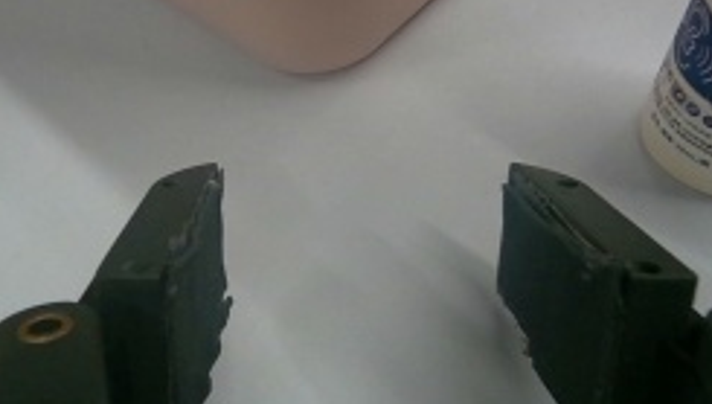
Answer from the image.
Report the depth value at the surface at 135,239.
0.076 meters or so.
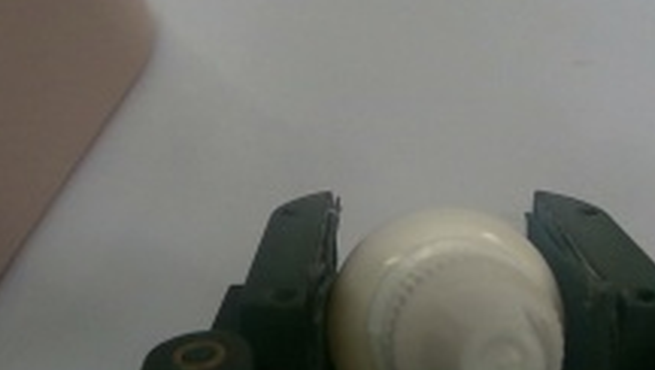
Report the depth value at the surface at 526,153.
0.197 meters or so.
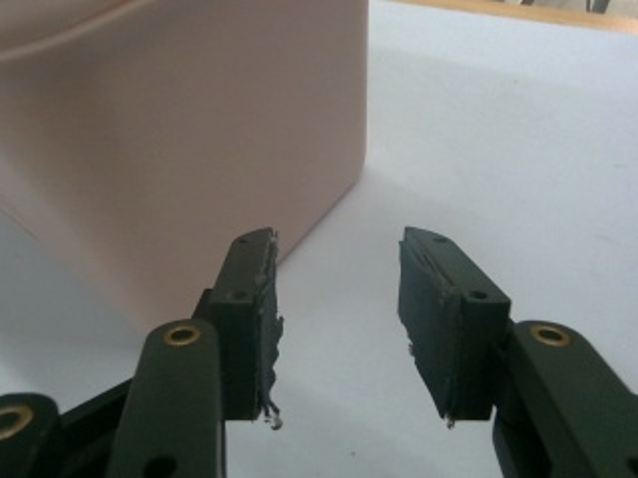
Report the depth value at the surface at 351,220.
0.220 meters or so.
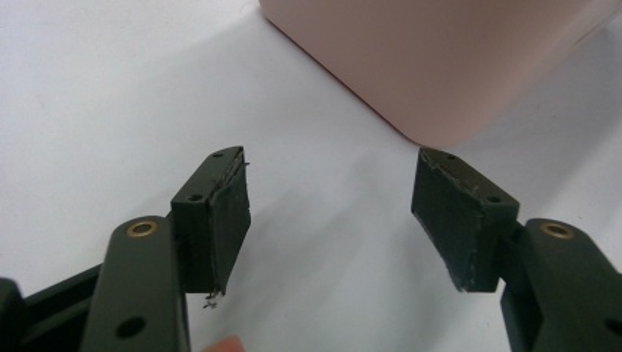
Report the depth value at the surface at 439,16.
0.101 meters or so.
